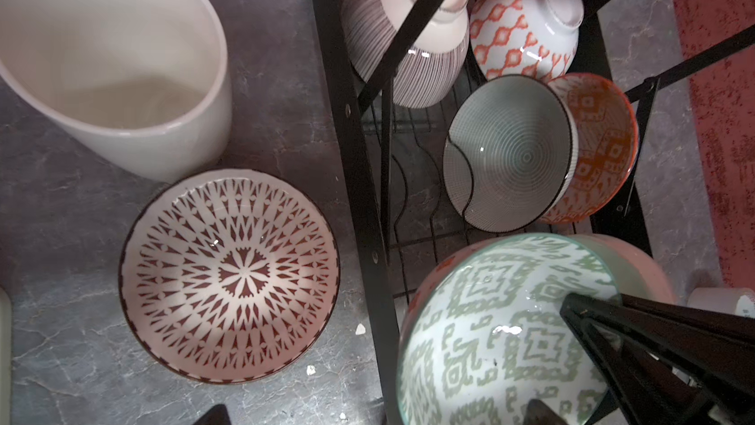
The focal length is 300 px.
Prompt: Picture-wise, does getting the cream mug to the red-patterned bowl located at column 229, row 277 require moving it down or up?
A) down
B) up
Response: A)

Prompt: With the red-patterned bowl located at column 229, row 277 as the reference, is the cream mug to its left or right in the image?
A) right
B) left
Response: B)

